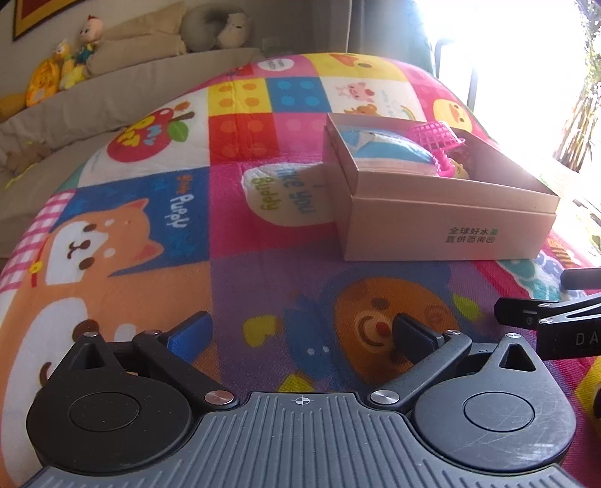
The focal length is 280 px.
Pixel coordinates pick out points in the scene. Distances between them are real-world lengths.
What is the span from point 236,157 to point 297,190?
125 millimetres

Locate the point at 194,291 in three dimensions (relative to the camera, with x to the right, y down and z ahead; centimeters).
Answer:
(-6.9, 2.8, 17.1)

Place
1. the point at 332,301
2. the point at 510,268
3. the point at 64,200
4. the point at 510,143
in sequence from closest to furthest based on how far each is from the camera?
1. the point at 332,301
2. the point at 510,268
3. the point at 64,200
4. the point at 510,143

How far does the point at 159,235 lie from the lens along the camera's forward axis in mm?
218

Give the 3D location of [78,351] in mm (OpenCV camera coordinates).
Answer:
(-77, 36, 69)

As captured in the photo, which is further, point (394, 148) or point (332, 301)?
point (394, 148)

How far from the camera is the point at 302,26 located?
940 millimetres

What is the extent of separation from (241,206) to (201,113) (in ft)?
0.704

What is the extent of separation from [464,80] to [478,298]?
2948 millimetres

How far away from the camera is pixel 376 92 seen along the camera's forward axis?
17.61 inches

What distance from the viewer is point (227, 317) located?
0.511 feet

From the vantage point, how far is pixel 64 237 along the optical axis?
0.210m

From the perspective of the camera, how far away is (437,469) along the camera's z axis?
3.5cm

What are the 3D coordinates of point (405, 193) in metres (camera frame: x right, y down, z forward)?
(0.063, -0.034, 0.162)

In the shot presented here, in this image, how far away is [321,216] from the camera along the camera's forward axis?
9.56 inches

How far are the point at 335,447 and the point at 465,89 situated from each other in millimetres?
3062

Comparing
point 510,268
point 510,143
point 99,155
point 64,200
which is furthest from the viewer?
point 510,143

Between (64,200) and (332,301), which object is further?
(64,200)

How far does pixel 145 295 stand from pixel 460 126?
608mm

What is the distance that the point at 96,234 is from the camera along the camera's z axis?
0.218m

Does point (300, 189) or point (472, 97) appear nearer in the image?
point (300, 189)

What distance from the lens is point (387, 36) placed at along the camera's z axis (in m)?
0.883

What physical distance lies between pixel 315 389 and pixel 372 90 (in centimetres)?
49.9
